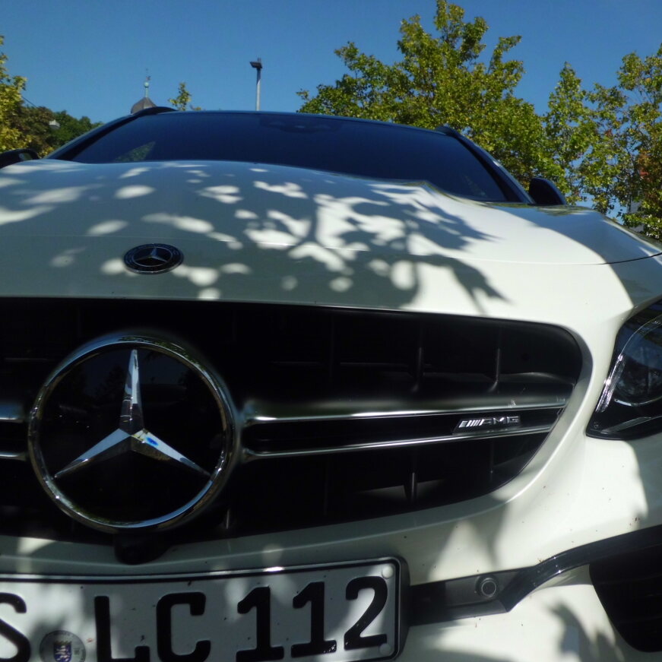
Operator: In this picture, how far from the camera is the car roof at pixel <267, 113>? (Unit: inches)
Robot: Approximately 158.6 in.
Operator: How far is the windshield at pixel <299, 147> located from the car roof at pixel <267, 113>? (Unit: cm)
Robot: Approximately 44.1 cm.
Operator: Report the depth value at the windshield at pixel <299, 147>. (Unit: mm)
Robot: Approximately 3653 mm.
